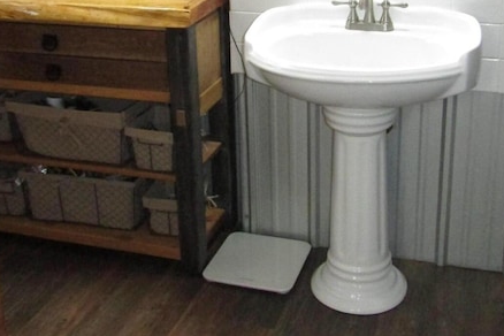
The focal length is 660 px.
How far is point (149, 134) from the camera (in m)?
2.14
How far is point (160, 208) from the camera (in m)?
2.23
